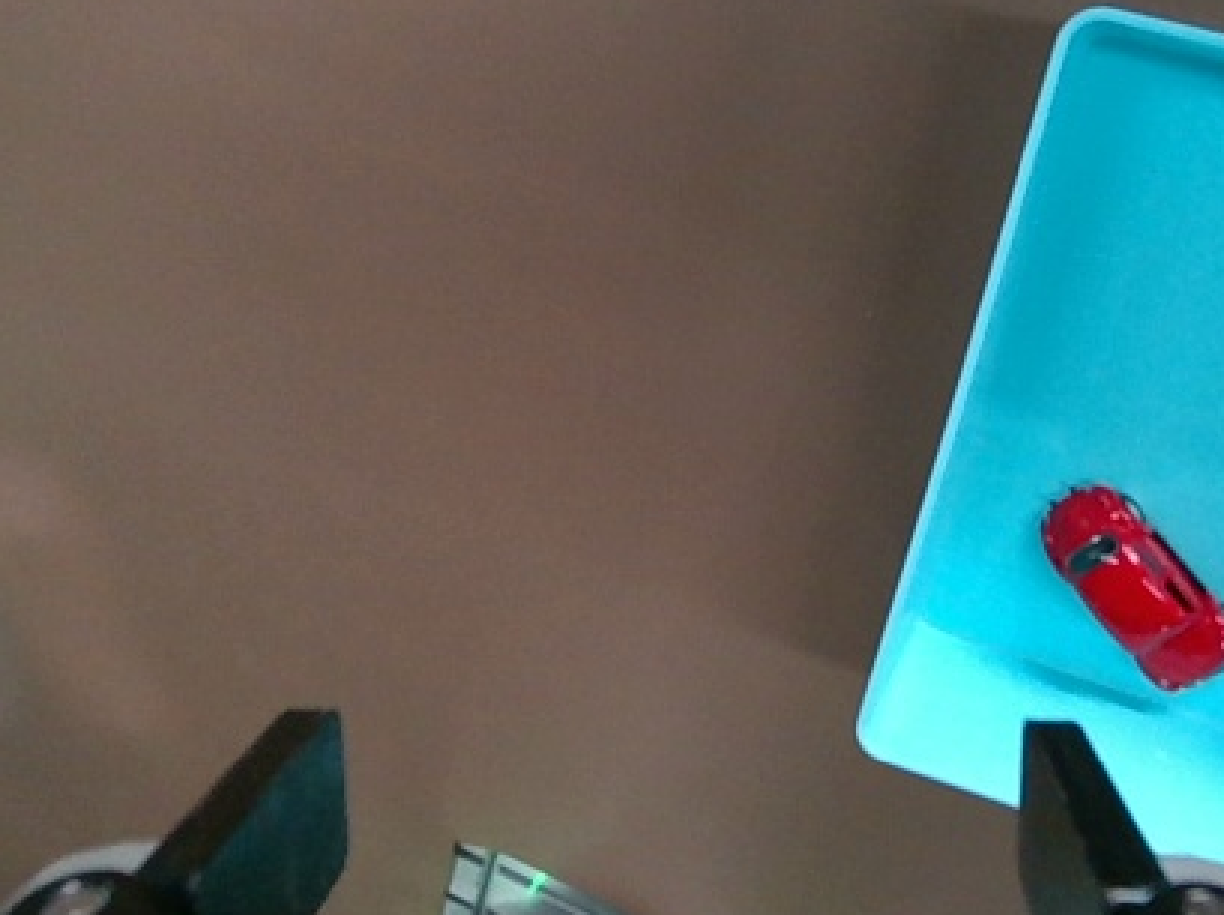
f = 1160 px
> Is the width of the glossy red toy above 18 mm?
yep
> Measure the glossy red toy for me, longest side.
Looks like 96 mm.
